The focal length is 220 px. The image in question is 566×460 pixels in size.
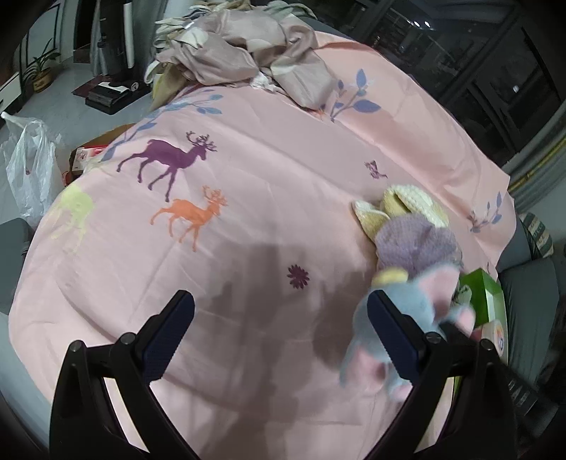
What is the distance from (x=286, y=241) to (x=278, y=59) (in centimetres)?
36.6

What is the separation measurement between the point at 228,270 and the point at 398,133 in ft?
1.651

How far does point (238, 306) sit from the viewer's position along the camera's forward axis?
178mm

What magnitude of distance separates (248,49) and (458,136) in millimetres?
571

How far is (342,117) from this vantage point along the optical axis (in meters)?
0.466

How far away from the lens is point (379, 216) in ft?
0.842

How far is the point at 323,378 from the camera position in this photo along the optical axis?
171 millimetres

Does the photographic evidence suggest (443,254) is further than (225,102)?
No

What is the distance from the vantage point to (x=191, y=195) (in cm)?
20.6

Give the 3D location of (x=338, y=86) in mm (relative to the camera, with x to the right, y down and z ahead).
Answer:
(126, -336, 408)

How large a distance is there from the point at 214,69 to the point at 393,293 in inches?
15.96

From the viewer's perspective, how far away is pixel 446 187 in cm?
49.4

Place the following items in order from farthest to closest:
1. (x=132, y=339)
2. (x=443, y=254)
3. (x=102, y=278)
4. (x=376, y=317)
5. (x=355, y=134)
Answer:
(x=355, y=134) → (x=443, y=254) → (x=102, y=278) → (x=376, y=317) → (x=132, y=339)

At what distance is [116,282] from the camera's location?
0.140 m

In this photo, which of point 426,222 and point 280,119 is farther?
point 280,119

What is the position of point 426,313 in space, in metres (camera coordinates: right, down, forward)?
(0.096, 0.055, 0.116)

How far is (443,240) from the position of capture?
0.623ft

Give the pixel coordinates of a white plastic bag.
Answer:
[28,170]

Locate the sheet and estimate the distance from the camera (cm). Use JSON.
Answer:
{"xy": [248, 159], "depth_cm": 26.0}
